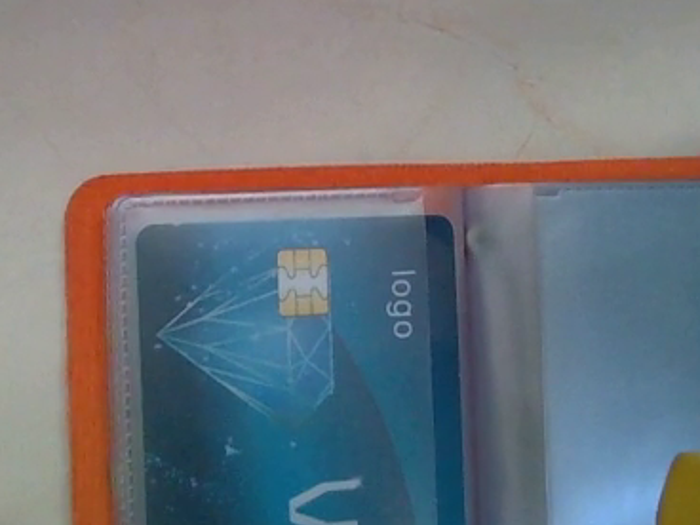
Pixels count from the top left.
how far till the fingertips are even with the pocketed card
Answer in a sentence. -> In the pointing direction, the distance still to close between the jaws and the pocketed card is 0.9 inches.
